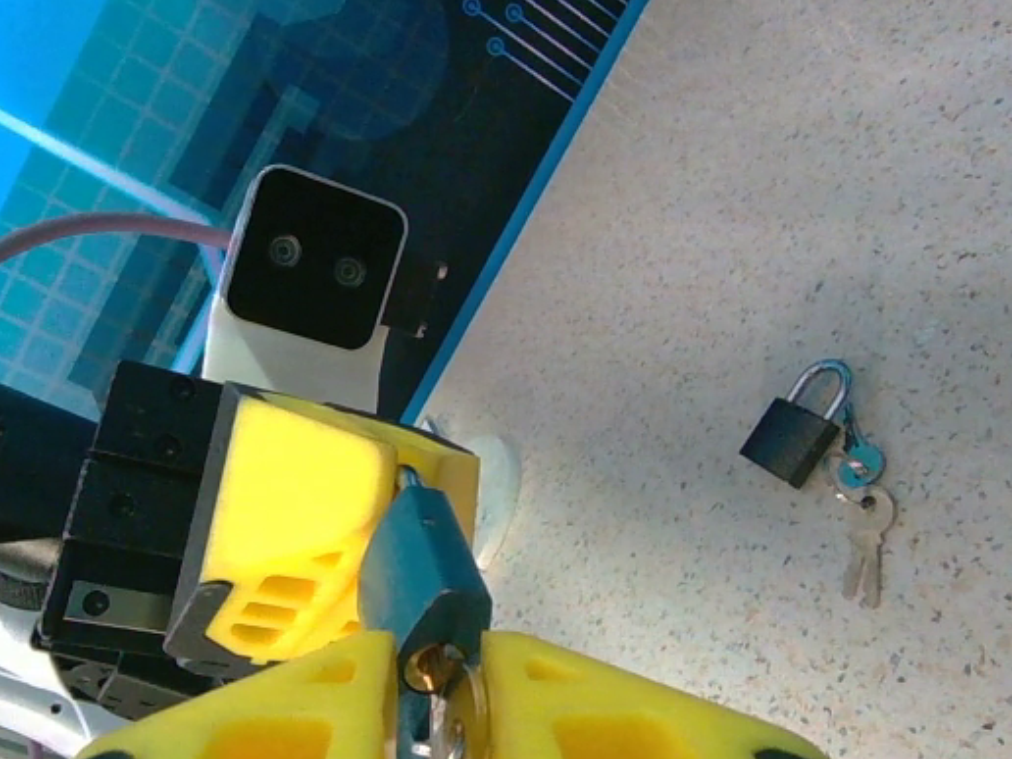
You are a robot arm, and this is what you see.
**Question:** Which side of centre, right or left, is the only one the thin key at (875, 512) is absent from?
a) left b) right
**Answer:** a

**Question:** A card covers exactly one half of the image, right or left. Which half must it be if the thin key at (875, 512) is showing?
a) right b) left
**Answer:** b

